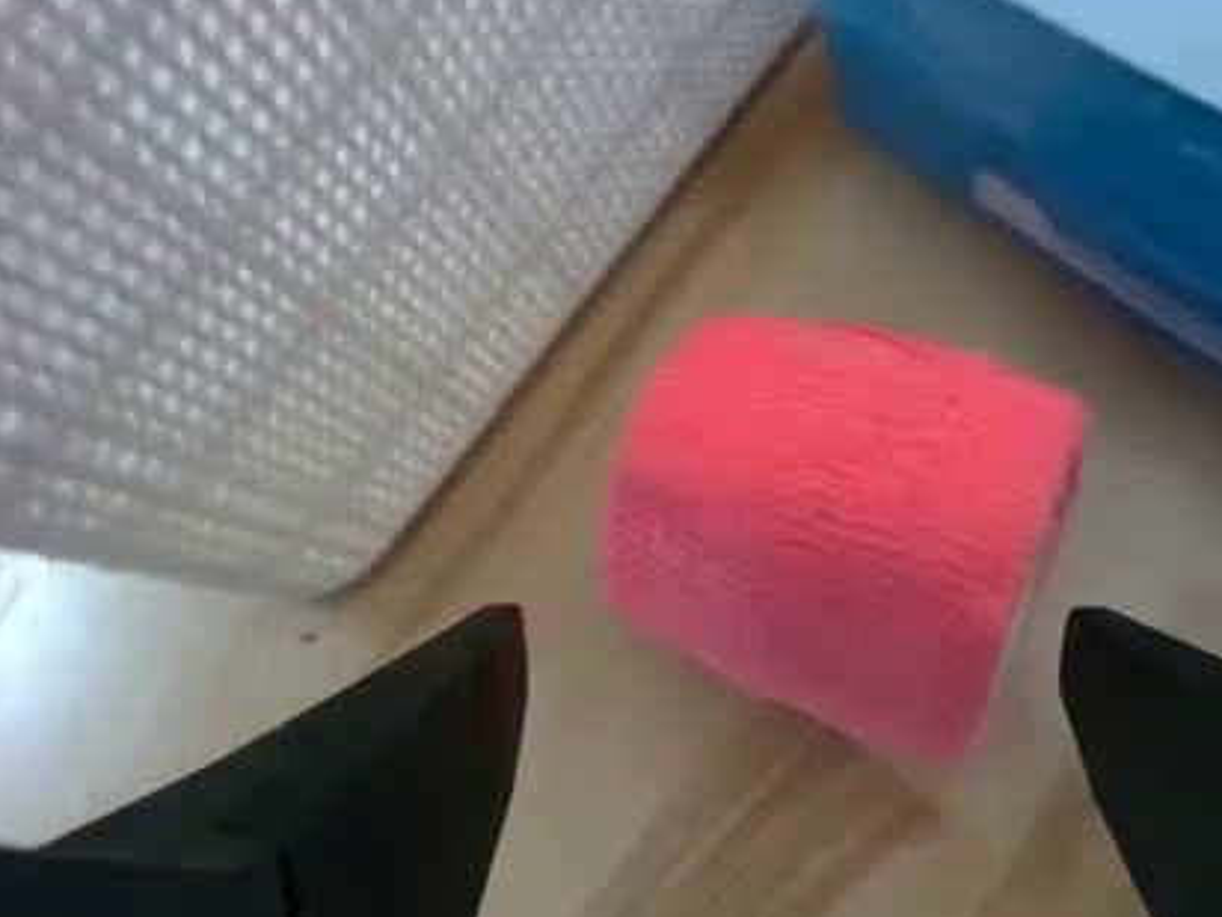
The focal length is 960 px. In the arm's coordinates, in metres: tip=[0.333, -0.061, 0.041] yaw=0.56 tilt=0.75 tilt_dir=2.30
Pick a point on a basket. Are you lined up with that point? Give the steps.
Basket: pixel (200, 235)
Where the gripper would land if it went straight down: (802, 653)
Gap right in the picture ≈ -0.064 m
Gap up in the picture ≈ 0.041 m
Picture right, in the arm's axes = (cos(yaw), sin(yaw)) = (cos(0.56), sin(0.56)) = (0.847, 0.531)
Picture up, in the arm's axes = (-sin(yaw), cos(yaw)) = (-0.531, 0.847)
Move = gap right × picture right + gap up × picture up = -0.064 × (0.847, 0.531) + 0.041 × (-0.531, 0.847) = (-0.076, 0.001) m
New position = tip + move = (0.333, -0.061) + (-0.076, 0.001) = (0.257, -0.060) m
Length of the move = √((-0.076)² + 0.001²) = 0.076 m
Lined up (within 0.02 m)? 0.076 ≥ 0.02, so no
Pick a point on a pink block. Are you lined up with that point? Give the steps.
Pink block: pixel (837, 526)
Where the gripper would land if it went straight down: (802, 653)
Gap right in the picture ≈ 0.005 m
Gap up in the picture ≈ 0.012 m
Picture right, in the arm's axes = (cos(yaw), sin(yaw)) = (cos(0.56), sin(0.56)) = (0.847, 0.531)
Picture up, in the arm's axes = (-sin(yaw), cos(yaw)) = (-0.531, 0.847)
Move = gap right × picture right + gap up × picture up = 0.005 × (0.847, 0.531) + 0.012 × (-0.531, 0.847) = (-0.002, 0.013) m
New position = tip + move = (0.333, -0.061) + (-0.002, 0.013) = (0.331, -0.048) m
Length of the move = √((-0.002)² + 0.013²) = 0.013 m
Lined up (within 0.02 m)? 0.013 < 0.02, so yes
